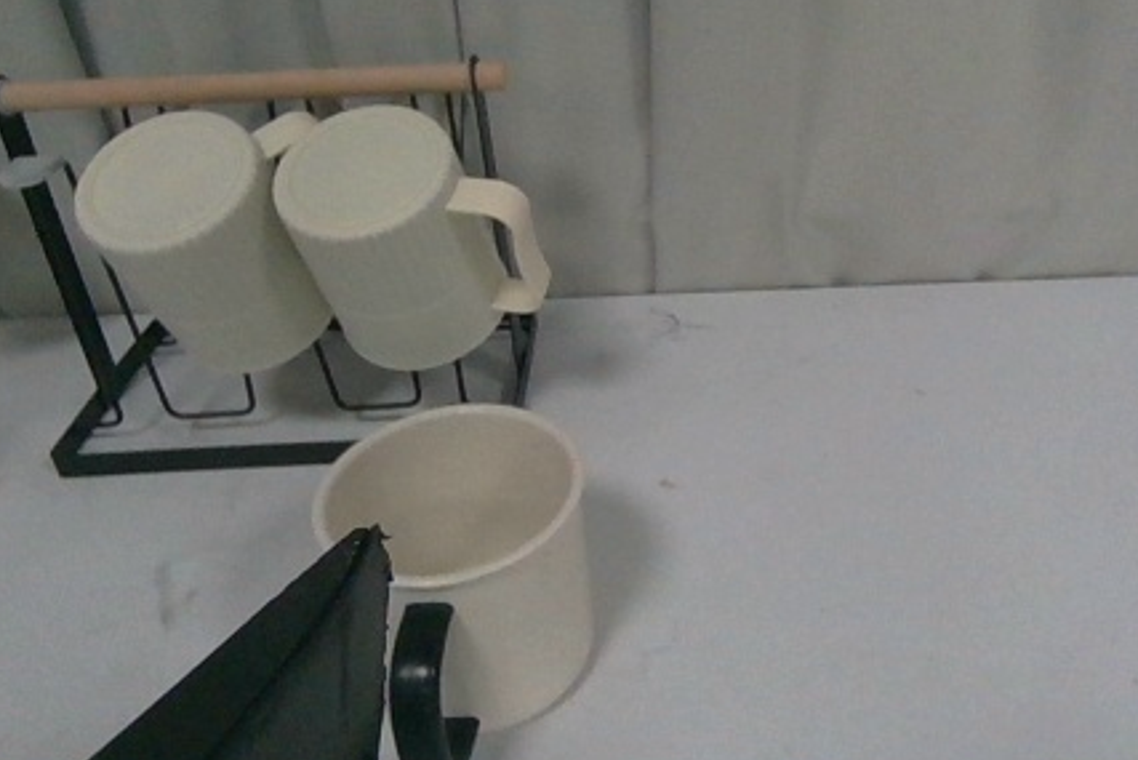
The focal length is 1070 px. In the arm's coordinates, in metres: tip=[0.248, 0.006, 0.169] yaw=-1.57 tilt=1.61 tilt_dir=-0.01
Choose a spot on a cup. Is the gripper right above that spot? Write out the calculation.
Cup: pixel (470, 489)
Spot straight below the gripper: below the picture
Offset right in the picture ≈ -0.106 m
Offset up in the picture ≈ 0.270 m
Picture right, in the arm's axes = (cos(yaw), sin(yaw)) = (cos(-1.57), sin(-1.57)) = (0.001, -1.000)
Picture up, in the arm's axes = (-sin(yaw), cos(yaw)) = (1.000, 0.001)
Move = offset right × picture right + offset up × picture up = -0.106 × (0.001, -1.000) + 0.270 × (1.000, 0.001) = (0.270, 0.106) m
New position = tip + move = (0.248, 0.006) + (0.270, 0.106) = (0.518, 0.112) m
Length of the move = √(0.270² + 0.106²) = 0.290 m
Lined up (within 0.02 m)? 0.290 ≥ 0.02, so no
